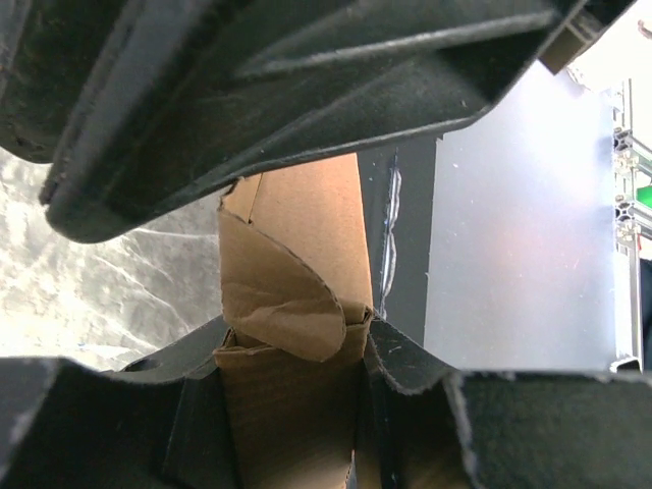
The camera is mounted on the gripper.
(1) Camera distance of the spot at pixel (471,304)? Tell me briefly.
Solution: Estimated at 425 mm.
(2) Is the spot at pixel (136,248) located more distant from the camera compared to the spot at pixel (294,256)?
Solution: yes
(3) What depth would a depth sensor at the camera report for the spot at pixel (369,115)? Tell me briefly.
Solution: Depth: 71 mm.
(4) Camera-wise, the spot at pixel (303,317) or the spot at pixel (634,333), which is closer? Answer in a sentence.
Solution: The spot at pixel (303,317) is closer to the camera.
(5) How far is the spot at pixel (634,333) located from the spot at pixel (294,256)? Answer in a sentence.
Solution: That's roughly 715 mm.
(6) Less than 900 mm from the camera: is that where the spot at pixel (638,241) is?
Solution: yes
